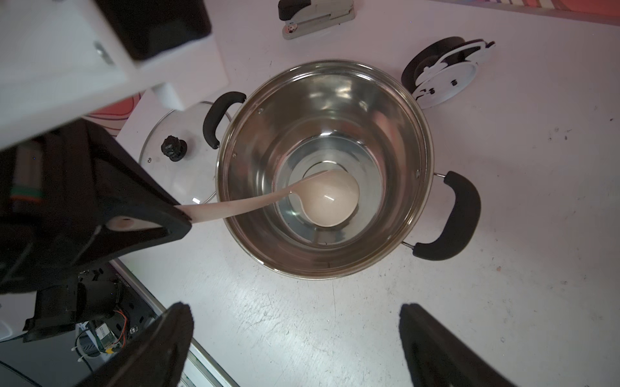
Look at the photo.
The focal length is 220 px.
the steel pot at (332, 114) lateral displacement from the fingertips: 5.0 centimeters to the right.
end effector approach offset of the steel pot at (332, 114): 30.2 centimeters.
